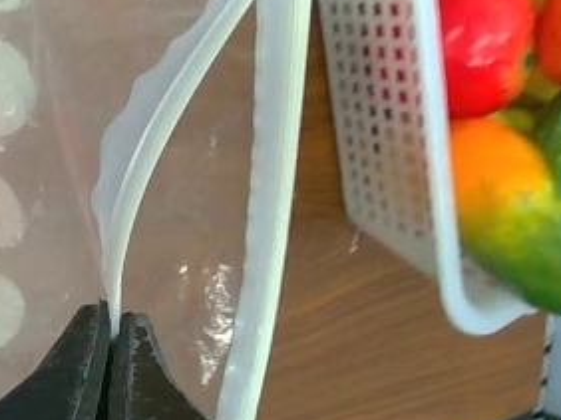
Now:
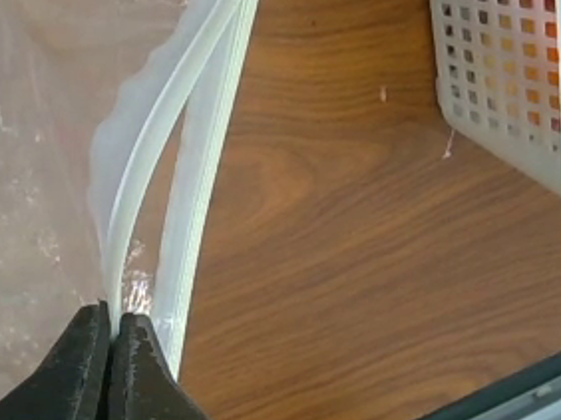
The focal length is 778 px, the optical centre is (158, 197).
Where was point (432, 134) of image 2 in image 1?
[338, 230]
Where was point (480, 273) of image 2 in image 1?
[387, 359]
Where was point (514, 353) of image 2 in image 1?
out of view
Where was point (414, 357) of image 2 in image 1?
out of view
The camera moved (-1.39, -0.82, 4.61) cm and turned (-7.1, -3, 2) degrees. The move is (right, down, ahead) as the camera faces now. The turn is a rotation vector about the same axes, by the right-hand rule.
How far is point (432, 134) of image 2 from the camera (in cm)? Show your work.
Match in image 1: (338, 230)
Lens distortion: small
Corrected for the turn = (338, 230) rotated by (7.1, 3, -2) degrees = (381, 126)
Disparity in x = 381 - 432 = -51 px
Pixels from centre = 381 - 158 = 223 px
Depth = (focal length * move right - pixels from centre * move ahead) / disparity = (778 * (-1.39) - 223 * 4.61) / (-51) = (-1081.42 - 1028.03) / (-51) = -2109.45 / (-51) = 41.4 cm
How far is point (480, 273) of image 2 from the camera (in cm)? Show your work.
Match in image 1: (387, 359)
Lens distortion: small
Corrected for the turn = (387, 359) rotated by (7.1, 3, -2) degrees = (431, 254)
Disparity in x = 431 - 480 = -49 px
Pixels from centre = 431 - 158 = 273 px
Depth = (focal length * move right - pixels from centre * move ahead) / disparity = (778 * (-1.39) - 273 * 4.61) / (-49) = (-1081.42 - 1258.53) / (-49) = -2339.95 / (-49) = 47.8 cm
